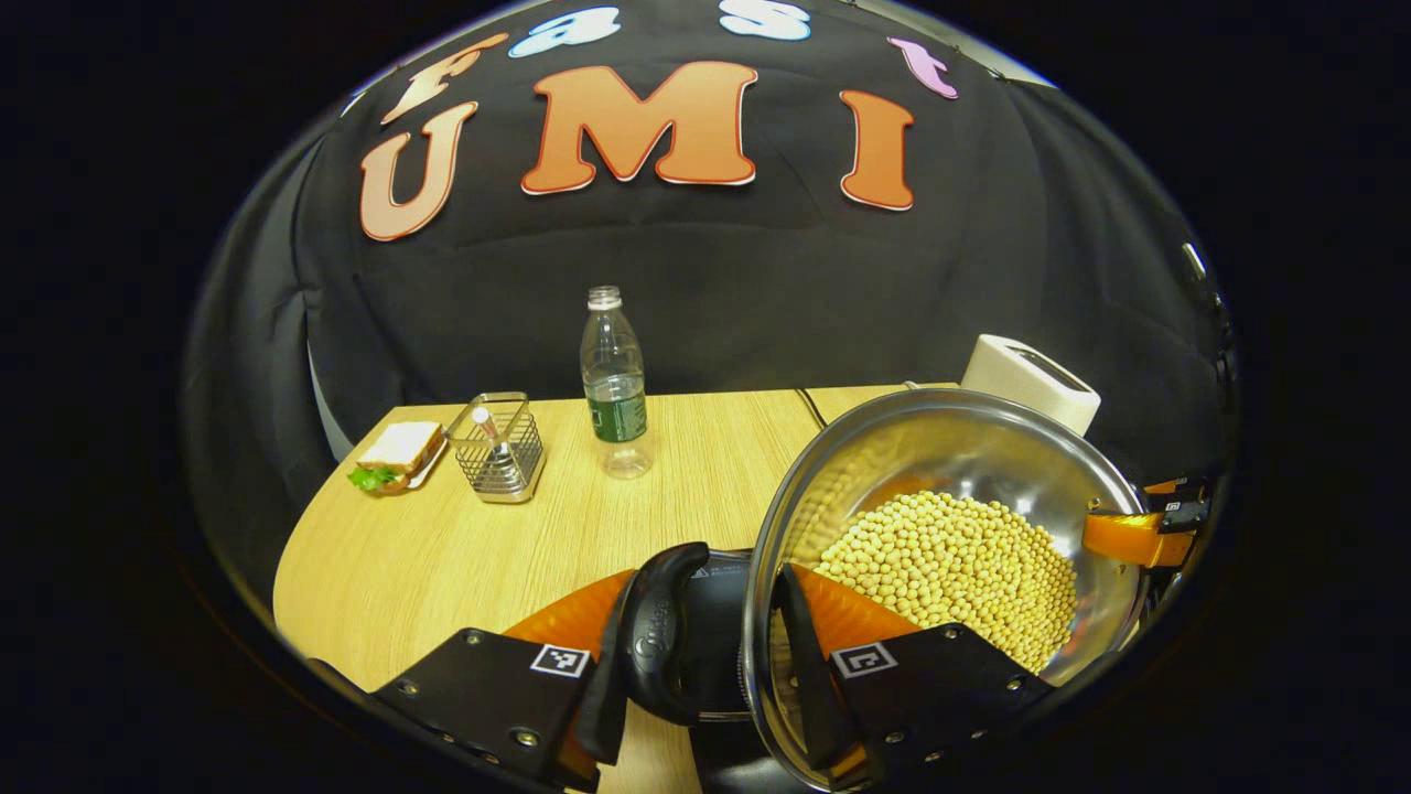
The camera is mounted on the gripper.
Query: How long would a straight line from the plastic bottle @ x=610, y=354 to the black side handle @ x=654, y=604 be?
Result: 10.1 inches
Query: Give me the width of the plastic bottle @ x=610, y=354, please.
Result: 2.3 inches
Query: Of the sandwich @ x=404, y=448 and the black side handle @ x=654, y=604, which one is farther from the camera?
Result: the sandwich
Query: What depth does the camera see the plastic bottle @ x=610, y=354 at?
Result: 12.3 inches
